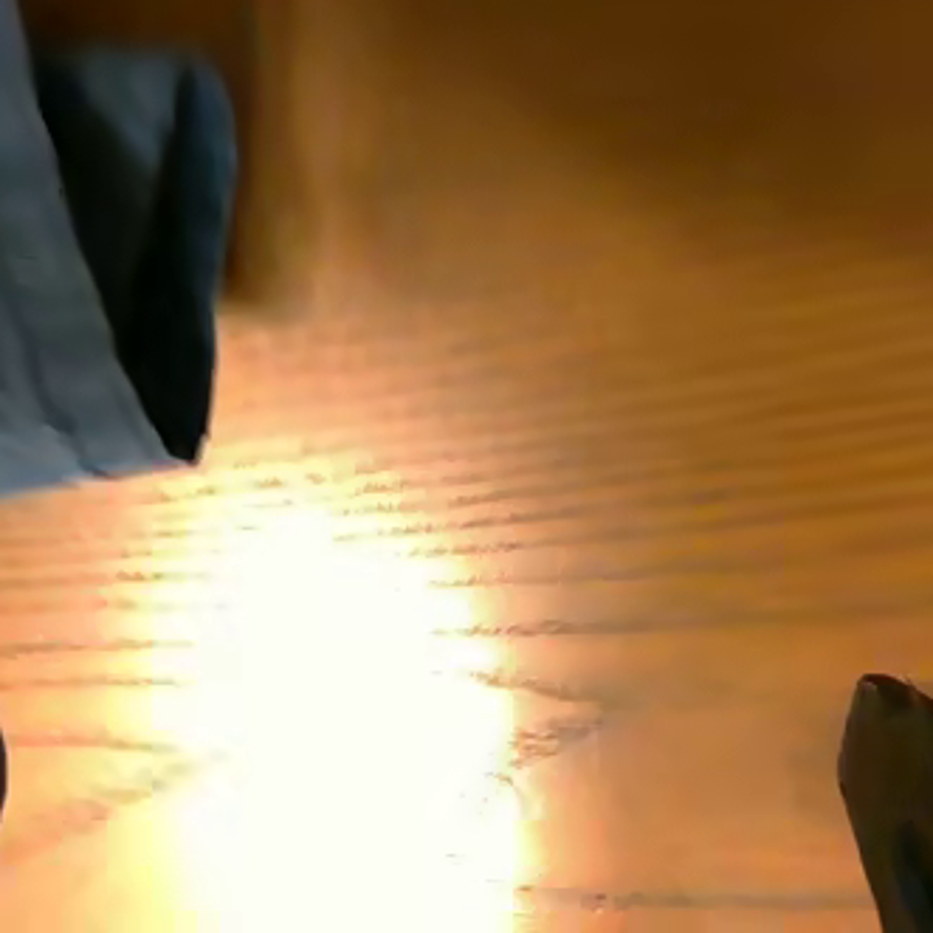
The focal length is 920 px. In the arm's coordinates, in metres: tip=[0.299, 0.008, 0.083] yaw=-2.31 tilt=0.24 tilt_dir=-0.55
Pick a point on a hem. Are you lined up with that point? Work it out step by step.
Hem: at (23, 235)
Where the gripper would land: (437, 505)
Error right in the picture ~ -0.075 m
Error up in the picture ~ 0.054 m
Picture right, in the arm's axes = (cos(yaw), sin(yaw)) = (cos(-2.31), sin(-2.31)) = (-0.674, -0.739)
Picture up, in the arm's axes = (-sin(yaw), cos(yaw)) = (0.739, -0.674)
Move = error right * picture right + error up * picture up = -0.075 * (-0.674, -0.739) + 0.054 * (0.739, -0.674) = (0.090, 0.019) m
New position = tip + move = (0.299, 0.008) + (0.090, 0.019) = (0.389, 0.027) m
Length of the move = sqrt(0.090**2 + 0.019**2) = 0.092 m
Lined up (within 0.02 m)? 0.092 >= 0.02, so no
